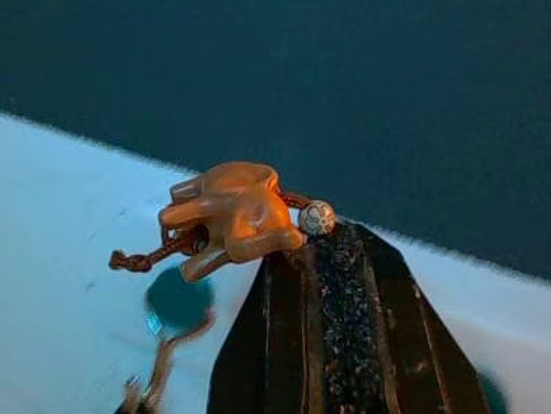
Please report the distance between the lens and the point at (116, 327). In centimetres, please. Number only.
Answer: 17.6
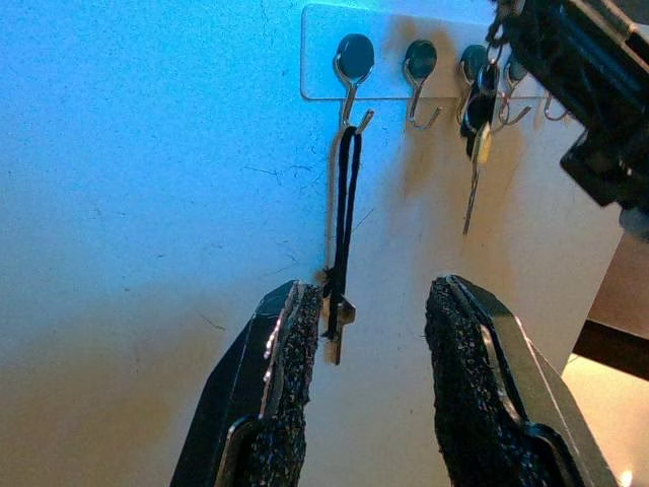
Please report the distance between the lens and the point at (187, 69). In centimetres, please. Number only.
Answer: 14.3
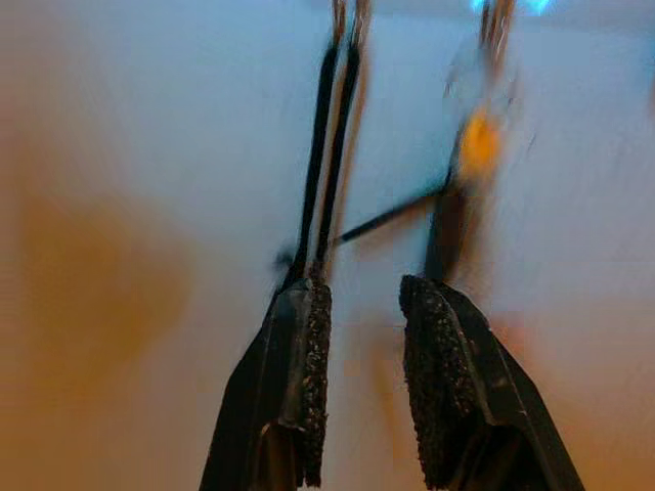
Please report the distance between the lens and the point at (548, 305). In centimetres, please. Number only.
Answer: 11.9
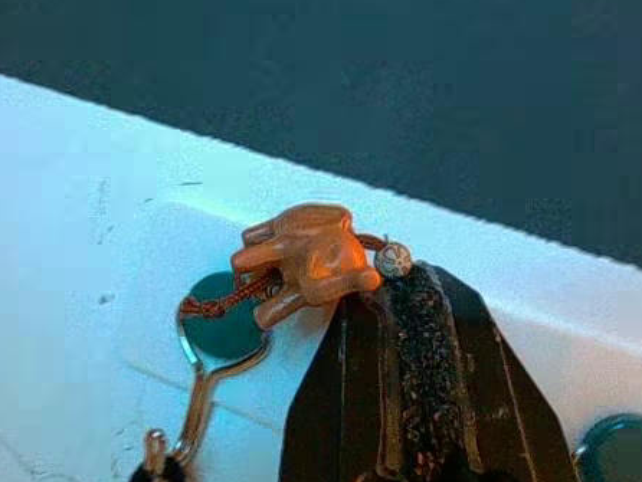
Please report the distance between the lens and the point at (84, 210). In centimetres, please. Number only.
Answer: 14.2
